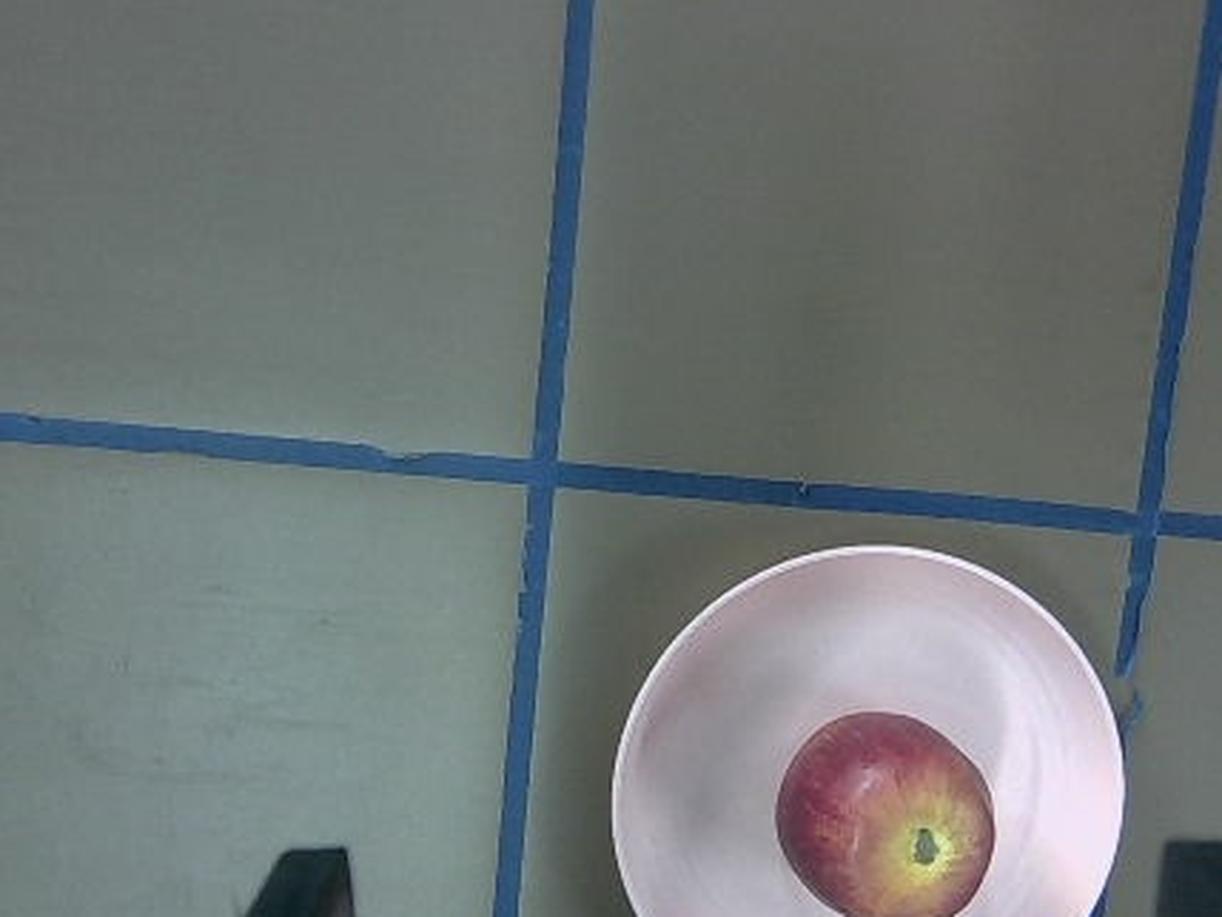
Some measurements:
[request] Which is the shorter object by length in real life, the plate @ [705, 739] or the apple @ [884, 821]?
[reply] The apple
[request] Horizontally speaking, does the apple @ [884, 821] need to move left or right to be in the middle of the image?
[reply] Left
